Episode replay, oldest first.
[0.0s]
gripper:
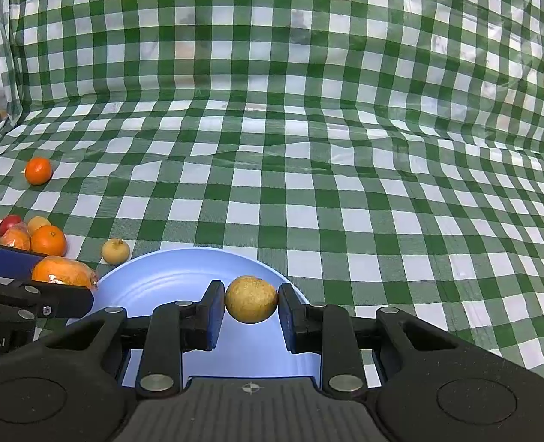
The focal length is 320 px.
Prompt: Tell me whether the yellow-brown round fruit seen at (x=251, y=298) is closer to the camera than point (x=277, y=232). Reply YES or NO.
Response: YES

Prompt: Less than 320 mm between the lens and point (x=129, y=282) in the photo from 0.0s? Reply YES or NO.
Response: YES

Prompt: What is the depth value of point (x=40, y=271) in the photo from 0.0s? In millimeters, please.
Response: roughly 148 mm

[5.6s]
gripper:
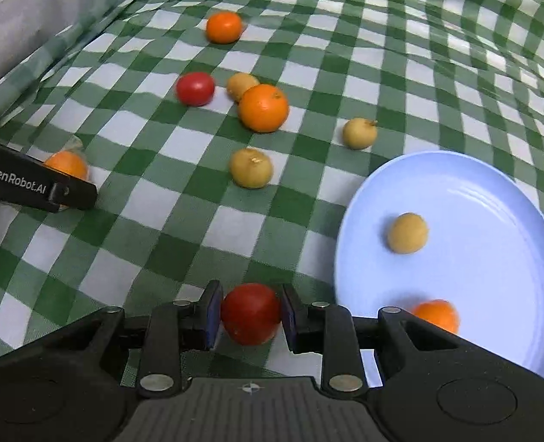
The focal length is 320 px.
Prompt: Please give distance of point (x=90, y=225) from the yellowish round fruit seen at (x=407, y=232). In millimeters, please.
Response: roughly 209 mm

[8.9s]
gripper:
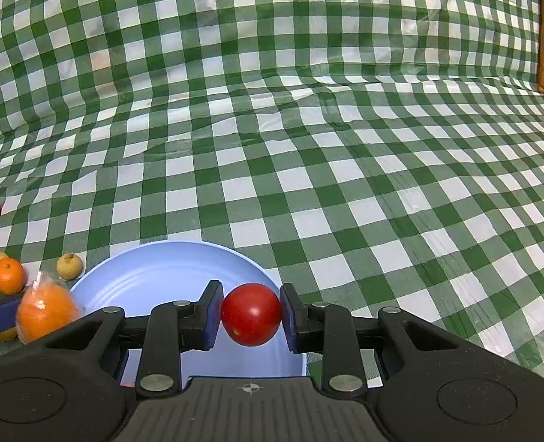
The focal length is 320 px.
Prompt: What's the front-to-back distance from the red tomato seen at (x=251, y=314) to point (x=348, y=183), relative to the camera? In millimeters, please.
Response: roughly 217 mm

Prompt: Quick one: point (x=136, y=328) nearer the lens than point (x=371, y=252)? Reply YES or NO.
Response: YES

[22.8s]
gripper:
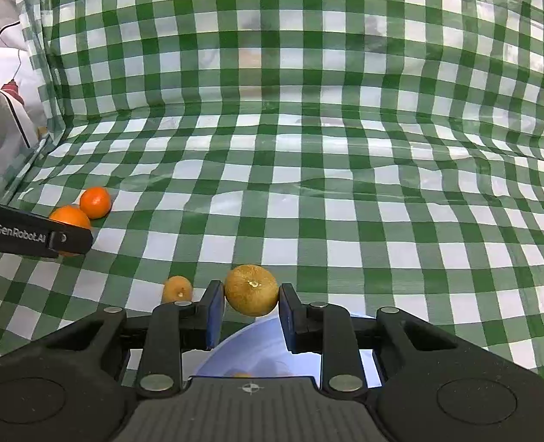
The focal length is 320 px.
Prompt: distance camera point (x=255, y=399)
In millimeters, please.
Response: roughly 54 mm

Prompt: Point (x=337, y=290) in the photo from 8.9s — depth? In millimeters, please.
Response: roughly 264 mm

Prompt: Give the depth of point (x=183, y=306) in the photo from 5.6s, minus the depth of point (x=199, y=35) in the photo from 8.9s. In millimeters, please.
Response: -345 mm

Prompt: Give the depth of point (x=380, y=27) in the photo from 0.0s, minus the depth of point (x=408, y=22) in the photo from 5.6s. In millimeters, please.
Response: 84 mm

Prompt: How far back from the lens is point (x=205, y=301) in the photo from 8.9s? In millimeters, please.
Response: roughly 111 mm

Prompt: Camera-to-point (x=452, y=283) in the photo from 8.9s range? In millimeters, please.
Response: roughly 260 mm

